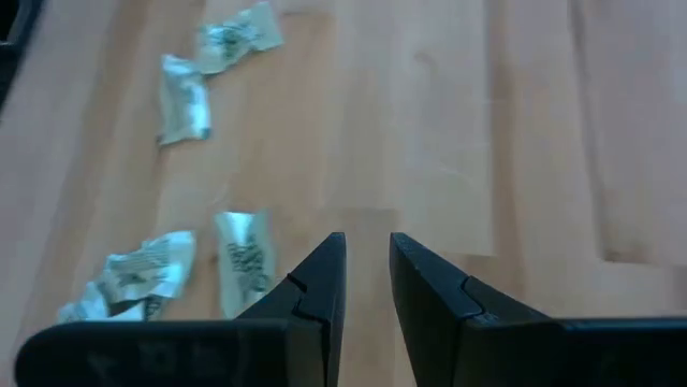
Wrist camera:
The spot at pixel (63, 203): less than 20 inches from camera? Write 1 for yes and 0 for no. 1
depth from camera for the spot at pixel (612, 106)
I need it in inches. It's 6.5 inches away.
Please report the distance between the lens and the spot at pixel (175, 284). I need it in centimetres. 17.1 centimetres.
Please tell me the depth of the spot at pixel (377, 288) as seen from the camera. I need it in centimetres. That's 16.1 centimetres.
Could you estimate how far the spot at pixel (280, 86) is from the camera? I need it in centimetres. It's 20.3 centimetres away.
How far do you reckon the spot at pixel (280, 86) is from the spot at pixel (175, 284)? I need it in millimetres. About 121 millimetres.
